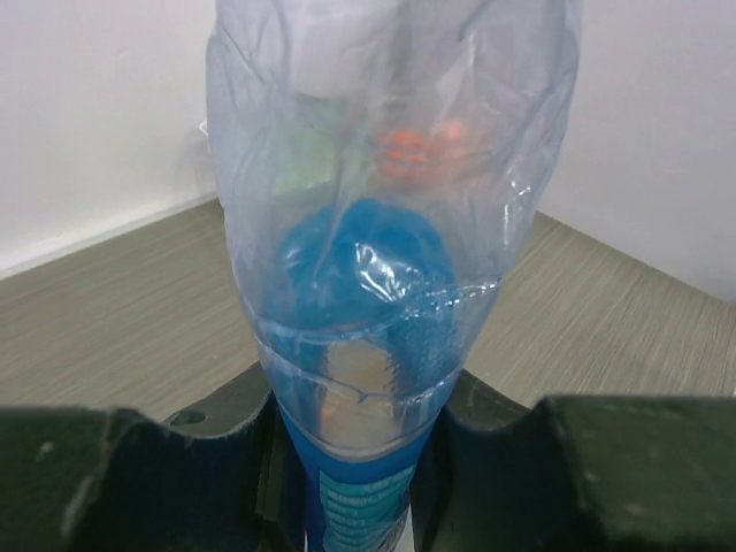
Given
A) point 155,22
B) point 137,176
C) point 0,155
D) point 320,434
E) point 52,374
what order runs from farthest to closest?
point 137,176
point 155,22
point 0,155
point 52,374
point 320,434

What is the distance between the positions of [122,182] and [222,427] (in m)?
0.648

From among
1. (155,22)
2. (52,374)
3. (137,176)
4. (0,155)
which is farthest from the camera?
(137,176)

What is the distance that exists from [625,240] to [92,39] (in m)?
0.805

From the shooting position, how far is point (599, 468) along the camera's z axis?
35 millimetres

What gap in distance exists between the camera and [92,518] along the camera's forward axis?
34 millimetres

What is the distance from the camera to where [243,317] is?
525 mm

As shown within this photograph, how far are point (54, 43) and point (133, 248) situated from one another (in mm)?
245

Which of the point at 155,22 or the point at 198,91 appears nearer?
the point at 155,22

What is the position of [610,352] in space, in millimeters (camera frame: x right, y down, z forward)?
(294, 90, 547)

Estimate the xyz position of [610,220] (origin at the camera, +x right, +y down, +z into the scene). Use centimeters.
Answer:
(40.4, -9.8, 75.2)

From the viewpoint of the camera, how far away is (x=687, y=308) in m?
0.628

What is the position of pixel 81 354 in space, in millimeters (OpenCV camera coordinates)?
(-298, 79, 462)

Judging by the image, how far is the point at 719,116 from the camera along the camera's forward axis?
0.599m

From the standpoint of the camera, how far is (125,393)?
1.422ft

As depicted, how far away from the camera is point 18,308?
0.498m

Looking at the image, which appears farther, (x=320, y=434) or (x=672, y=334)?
(x=672, y=334)

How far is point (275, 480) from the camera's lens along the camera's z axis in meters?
0.081

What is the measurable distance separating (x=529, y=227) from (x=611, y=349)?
254 millimetres

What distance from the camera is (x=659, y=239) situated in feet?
2.333

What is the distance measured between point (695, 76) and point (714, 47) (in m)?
0.036

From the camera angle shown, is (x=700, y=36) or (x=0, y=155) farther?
(x=700, y=36)

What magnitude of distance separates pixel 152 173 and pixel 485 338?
1.684ft
